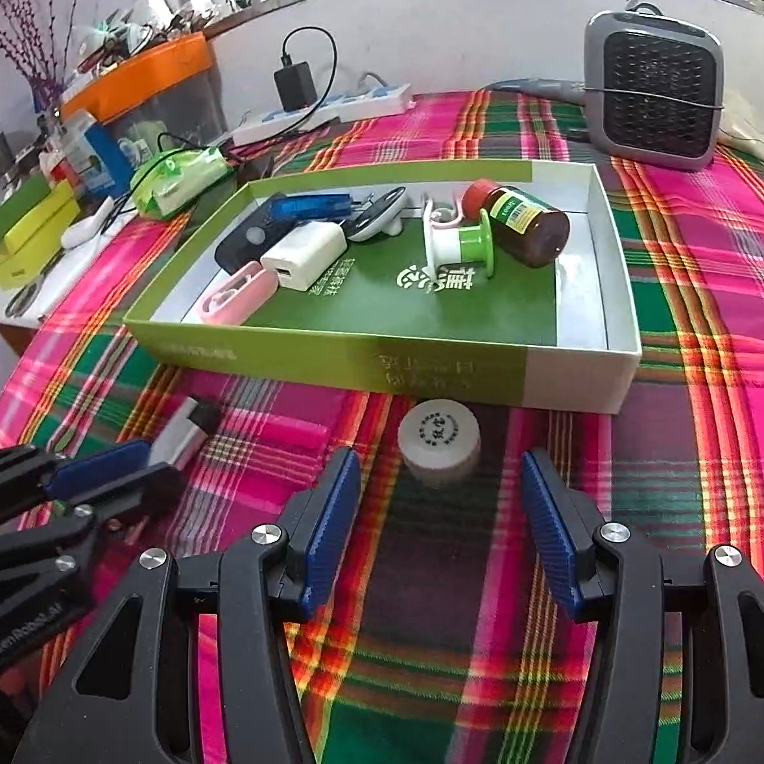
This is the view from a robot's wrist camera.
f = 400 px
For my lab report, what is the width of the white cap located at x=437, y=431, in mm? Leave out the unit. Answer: 26
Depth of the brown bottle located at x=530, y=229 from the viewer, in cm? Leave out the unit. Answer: 17.3
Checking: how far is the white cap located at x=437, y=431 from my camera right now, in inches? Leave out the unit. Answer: 4.9
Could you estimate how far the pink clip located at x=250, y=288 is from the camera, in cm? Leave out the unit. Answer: 19.0
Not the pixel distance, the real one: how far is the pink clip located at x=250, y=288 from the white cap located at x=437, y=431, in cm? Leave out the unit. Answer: 13.1
